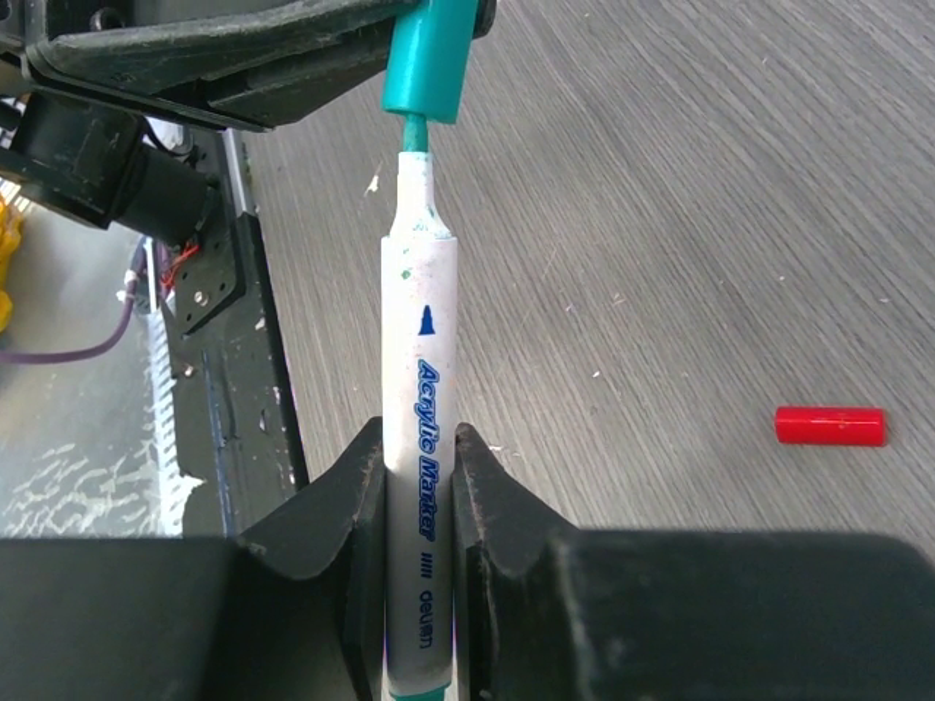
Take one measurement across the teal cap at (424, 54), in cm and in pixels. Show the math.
Physical size ≈ 1.2 cm
Edges: (390, 48), (466, 63)
Apparent size = sqrt((466 - 390)^2 + (63 - 48)^2) = 77 px
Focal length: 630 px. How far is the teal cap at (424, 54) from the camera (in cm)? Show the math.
Distance = focal length * physical size / apparent size = 630 * 1.2 / 77 = 9.8 cm
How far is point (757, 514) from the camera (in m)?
0.217
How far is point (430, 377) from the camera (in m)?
0.105
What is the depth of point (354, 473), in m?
0.107
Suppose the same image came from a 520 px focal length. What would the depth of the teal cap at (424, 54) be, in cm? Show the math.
Distance = focal length * physical size / apparent size = 520 * 1.2 / 77 = 8.1 cm
